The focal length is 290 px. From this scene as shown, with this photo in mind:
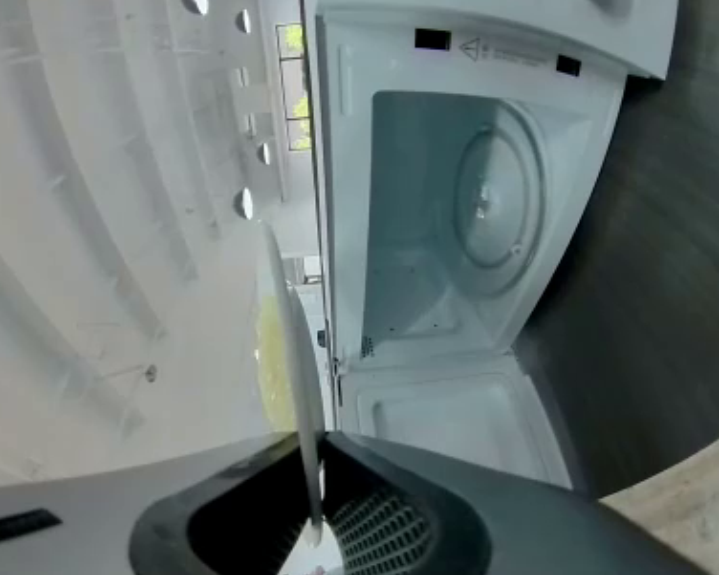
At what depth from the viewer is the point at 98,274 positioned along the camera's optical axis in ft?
9.212

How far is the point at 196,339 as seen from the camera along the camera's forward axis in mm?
4111

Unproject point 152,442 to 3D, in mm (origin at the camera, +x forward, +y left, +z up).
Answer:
(2977, 2727, -2088)

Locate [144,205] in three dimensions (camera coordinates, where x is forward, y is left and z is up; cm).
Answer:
(376.0, 336.8, 134.8)

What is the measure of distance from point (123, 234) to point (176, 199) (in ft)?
4.648

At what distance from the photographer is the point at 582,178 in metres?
0.227

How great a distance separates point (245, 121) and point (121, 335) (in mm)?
5337

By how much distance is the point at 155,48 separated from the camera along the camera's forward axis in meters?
3.240

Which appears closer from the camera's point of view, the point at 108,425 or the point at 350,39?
the point at 350,39

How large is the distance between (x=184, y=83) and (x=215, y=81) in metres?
0.978

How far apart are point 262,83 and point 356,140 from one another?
7.401 metres

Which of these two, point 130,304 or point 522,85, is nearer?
point 522,85

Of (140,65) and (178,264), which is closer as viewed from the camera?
(140,65)

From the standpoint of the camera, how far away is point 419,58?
5.82 inches

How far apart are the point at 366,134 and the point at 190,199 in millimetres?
6023

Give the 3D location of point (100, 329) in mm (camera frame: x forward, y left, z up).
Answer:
(2733, 3190, -510)

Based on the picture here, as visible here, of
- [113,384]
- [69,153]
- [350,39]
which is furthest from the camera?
[113,384]

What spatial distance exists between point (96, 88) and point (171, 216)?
2375mm

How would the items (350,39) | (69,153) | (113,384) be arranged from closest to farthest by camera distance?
(350,39) < (69,153) < (113,384)

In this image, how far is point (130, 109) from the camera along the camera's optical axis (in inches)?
120.28

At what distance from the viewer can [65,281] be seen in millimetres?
2253

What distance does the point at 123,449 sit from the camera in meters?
2.695

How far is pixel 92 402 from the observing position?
2.357 m
